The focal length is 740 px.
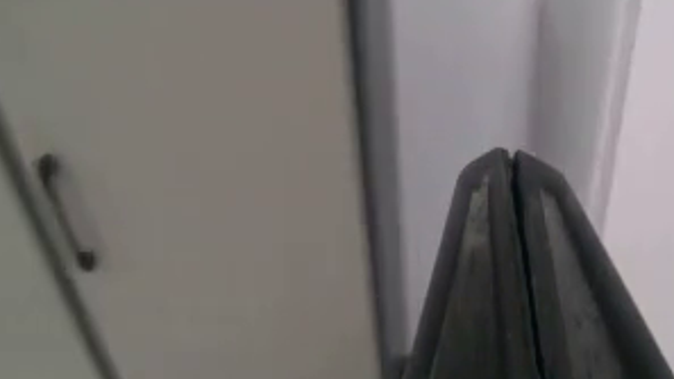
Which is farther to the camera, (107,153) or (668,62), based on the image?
(107,153)

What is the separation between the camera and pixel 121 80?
492mm

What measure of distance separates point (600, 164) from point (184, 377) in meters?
0.40

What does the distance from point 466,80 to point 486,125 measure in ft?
0.20

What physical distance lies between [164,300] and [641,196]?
1.219 feet

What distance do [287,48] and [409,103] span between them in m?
0.35

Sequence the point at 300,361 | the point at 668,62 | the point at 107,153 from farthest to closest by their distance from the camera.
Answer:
1. the point at 300,361
2. the point at 107,153
3. the point at 668,62

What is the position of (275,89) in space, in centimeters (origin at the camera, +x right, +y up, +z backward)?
(-3.7, 6.2, -48.2)

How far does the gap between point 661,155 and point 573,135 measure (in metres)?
0.09

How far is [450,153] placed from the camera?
0.83 meters

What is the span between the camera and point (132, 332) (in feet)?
2.10

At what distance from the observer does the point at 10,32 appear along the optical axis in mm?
483

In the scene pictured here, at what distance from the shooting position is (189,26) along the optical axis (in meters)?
0.46

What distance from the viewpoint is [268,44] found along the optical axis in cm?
46.3

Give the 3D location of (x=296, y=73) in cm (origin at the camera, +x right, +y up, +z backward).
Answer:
(-2.4, 7.1, -47.3)

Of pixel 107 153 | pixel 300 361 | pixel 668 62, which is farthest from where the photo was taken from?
pixel 300 361

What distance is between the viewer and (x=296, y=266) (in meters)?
0.57

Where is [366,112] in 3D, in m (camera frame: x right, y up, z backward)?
(0.019, 0.049, -0.484)

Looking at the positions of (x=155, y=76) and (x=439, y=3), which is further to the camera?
(x=439, y=3)

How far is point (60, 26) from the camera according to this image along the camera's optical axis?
0.48 metres

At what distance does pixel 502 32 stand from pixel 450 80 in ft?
0.25

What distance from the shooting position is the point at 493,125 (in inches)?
31.65
